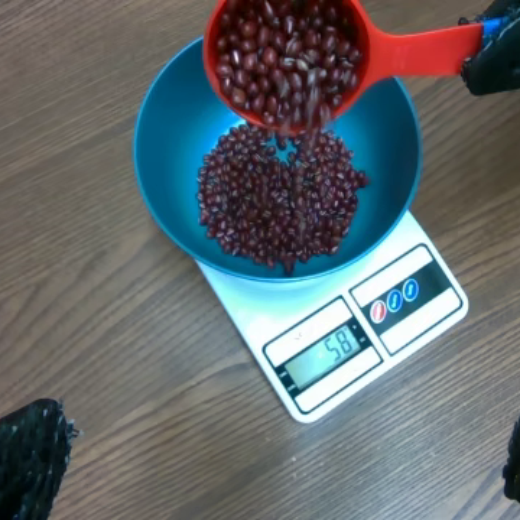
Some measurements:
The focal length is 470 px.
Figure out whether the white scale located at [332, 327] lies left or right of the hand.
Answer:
Right, I think.
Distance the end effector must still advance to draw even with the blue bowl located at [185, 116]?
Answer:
25.0 centimetres or so.
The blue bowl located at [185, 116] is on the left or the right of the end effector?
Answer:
For the blue bowl located at [185, 116], it's left.
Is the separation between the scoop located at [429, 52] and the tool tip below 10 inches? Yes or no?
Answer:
Yes.
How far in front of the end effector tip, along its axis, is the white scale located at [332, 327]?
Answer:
The white scale located at [332, 327] is 20.4 centimetres ahead.
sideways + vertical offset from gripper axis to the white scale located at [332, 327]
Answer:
In the tool frame, pointing the fingers straight at the white scale located at [332, 327] calls for a shift of 2.5 centimetres to the right and 11.4 centimetres down.
